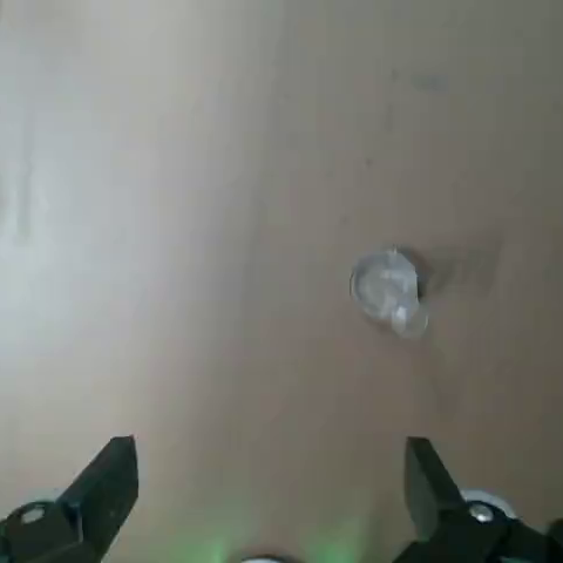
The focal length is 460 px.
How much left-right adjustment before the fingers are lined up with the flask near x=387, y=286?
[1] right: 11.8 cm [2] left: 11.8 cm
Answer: [1] right: 11.8 cm
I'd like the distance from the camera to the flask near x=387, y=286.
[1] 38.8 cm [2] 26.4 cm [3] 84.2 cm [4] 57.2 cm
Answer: [4] 57.2 cm
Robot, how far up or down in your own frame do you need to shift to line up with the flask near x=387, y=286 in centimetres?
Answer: up: 0.2 cm
